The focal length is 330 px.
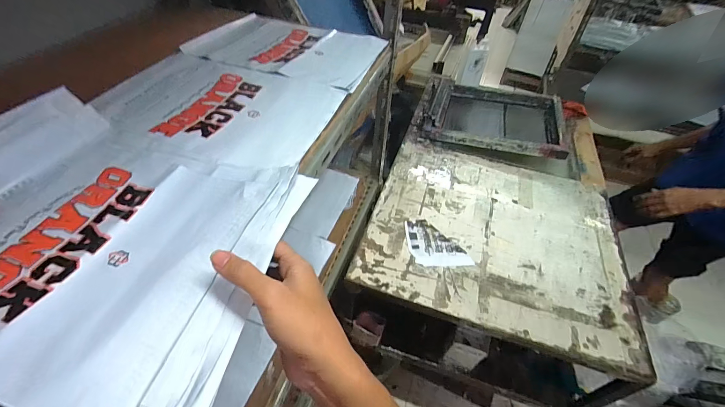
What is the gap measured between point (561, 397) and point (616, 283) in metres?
0.437

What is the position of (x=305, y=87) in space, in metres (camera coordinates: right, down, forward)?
(-0.101, -0.205, 0.579)

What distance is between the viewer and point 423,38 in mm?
1252

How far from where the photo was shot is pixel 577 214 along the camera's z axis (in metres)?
1.062

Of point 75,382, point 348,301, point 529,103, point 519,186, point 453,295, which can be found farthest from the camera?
point 529,103

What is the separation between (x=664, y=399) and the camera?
129.5cm

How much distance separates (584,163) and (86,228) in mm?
1471

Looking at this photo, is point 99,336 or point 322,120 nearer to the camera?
point 99,336

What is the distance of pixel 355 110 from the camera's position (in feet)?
1.949

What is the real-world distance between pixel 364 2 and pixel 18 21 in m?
1.021

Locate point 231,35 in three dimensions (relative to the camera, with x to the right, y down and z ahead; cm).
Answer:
(-28.7, -36.9, 71.8)

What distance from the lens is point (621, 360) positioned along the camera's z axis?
73.6 cm

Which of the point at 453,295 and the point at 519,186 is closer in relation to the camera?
the point at 453,295

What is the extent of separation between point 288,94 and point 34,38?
629 mm

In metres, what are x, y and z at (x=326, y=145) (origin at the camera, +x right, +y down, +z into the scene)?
(-0.055, -0.090, 0.504)

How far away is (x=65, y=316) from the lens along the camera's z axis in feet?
0.907

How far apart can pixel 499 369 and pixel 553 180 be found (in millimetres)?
688

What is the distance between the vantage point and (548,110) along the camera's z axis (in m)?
1.382

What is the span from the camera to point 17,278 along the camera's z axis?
29.8 centimetres

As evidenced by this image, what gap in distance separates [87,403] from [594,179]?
56.87 inches

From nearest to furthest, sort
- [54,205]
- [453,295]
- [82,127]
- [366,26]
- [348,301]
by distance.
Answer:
1. [54,205]
2. [82,127]
3. [453,295]
4. [348,301]
5. [366,26]

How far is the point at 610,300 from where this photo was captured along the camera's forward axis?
0.844 metres

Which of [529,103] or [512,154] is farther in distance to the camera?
[529,103]
